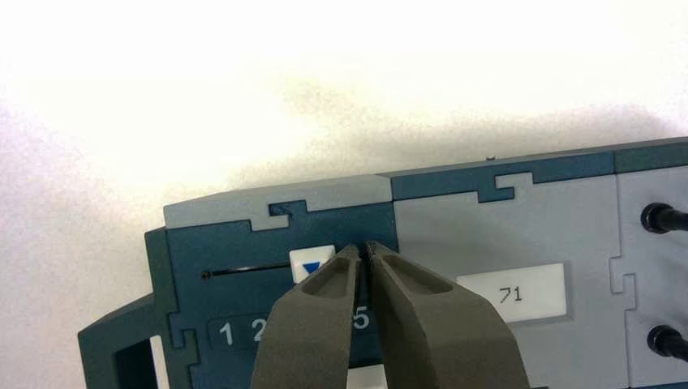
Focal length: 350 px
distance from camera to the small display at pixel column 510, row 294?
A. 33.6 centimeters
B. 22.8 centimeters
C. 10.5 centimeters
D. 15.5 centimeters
D
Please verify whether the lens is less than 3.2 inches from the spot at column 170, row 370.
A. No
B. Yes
A
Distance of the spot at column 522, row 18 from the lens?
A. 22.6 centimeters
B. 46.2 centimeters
A
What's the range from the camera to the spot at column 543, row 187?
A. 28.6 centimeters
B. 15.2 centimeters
B
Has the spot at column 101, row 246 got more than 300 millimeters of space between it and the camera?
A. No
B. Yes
A
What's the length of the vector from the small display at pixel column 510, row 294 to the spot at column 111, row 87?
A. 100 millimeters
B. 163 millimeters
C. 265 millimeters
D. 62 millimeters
C
